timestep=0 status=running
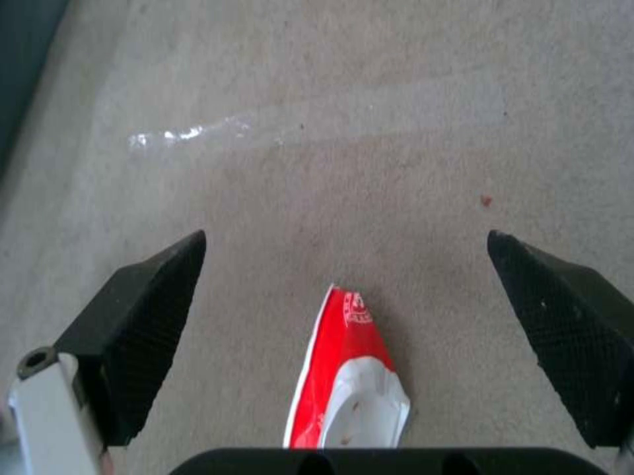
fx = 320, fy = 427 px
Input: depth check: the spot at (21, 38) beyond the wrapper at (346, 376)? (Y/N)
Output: Y
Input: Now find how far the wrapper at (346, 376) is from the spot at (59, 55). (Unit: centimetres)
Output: about 81.7 centimeters
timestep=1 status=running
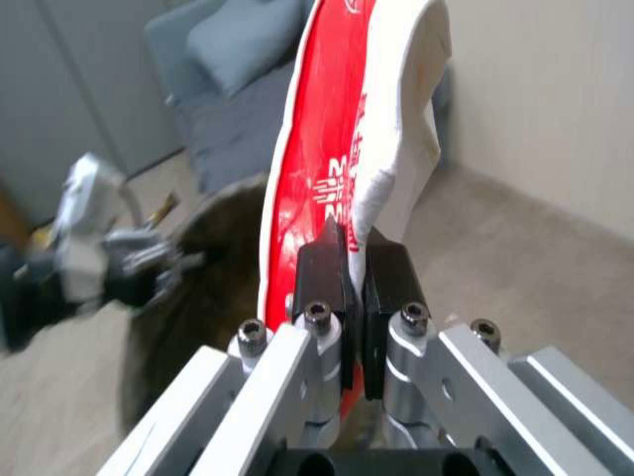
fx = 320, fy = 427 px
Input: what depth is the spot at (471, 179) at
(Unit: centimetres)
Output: about 101.6 centimeters
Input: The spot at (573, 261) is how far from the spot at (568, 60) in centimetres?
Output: about 33.7 centimeters
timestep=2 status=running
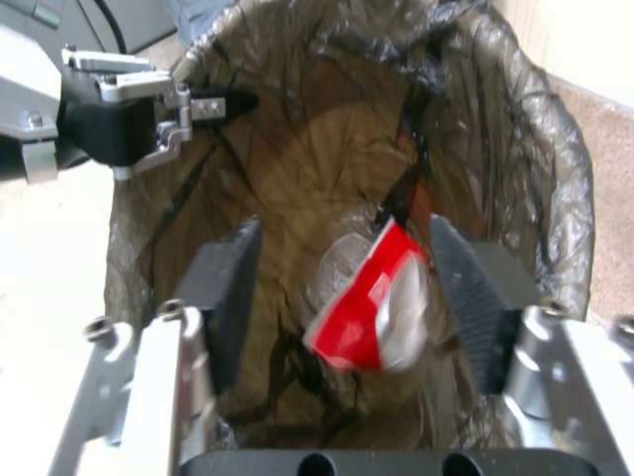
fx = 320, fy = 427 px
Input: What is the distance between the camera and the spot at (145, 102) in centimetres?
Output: about 18.1 centimeters
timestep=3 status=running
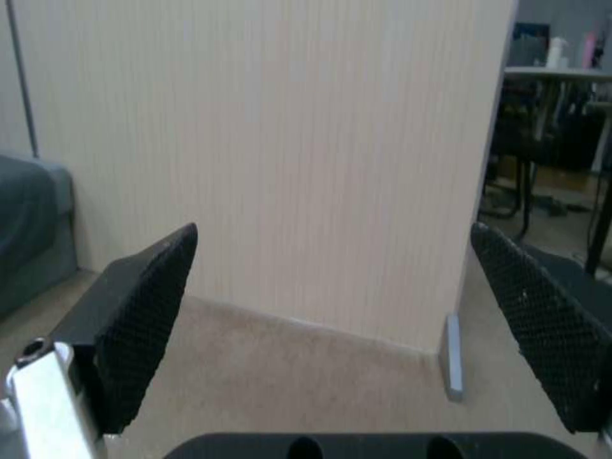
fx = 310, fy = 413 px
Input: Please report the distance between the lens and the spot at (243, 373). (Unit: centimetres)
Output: about 75.9 centimeters
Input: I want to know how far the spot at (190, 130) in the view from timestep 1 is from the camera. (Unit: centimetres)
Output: about 112.5 centimeters
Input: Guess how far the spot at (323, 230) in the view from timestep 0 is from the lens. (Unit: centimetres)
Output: about 29.4 centimeters
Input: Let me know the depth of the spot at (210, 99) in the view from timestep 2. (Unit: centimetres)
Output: about 22.3 centimeters
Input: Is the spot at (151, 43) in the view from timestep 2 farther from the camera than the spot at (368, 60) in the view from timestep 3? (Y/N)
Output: Y
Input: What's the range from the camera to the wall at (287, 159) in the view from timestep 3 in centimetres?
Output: about 79.5 centimeters
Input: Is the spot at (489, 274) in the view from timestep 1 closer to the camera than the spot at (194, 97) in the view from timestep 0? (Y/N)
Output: N
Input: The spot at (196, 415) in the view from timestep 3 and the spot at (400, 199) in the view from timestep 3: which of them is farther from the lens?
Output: the spot at (400, 199) in the view from timestep 3
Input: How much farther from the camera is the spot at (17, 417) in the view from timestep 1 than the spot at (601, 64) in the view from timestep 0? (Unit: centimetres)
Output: 64.6 centimeters
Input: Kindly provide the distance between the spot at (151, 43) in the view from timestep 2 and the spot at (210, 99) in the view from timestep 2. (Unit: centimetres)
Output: about 183.9 centimeters
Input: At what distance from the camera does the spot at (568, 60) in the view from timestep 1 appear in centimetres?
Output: about 72.1 centimeters
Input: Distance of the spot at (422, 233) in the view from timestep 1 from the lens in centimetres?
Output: about 92.0 centimeters
